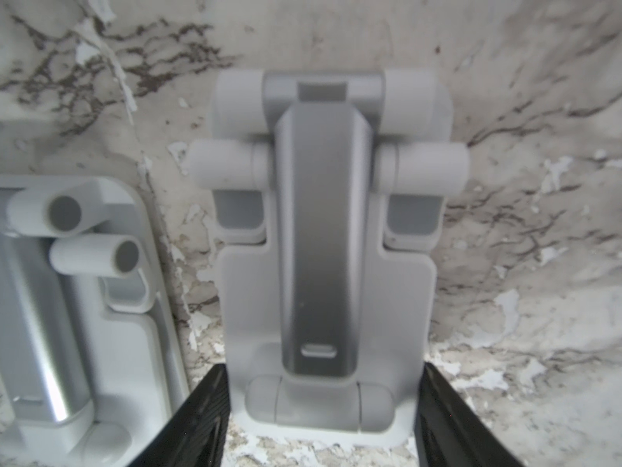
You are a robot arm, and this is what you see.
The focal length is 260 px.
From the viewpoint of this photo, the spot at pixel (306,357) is 6.7 cm away.
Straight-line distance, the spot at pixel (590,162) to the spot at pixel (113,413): 17.5 cm.
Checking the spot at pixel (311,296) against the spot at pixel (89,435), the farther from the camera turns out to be the spot at pixel (89,435).
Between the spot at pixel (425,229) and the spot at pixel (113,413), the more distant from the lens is the spot at pixel (113,413).
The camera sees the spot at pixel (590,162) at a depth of 7.5 cm.
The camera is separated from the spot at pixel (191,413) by 7.4 cm.
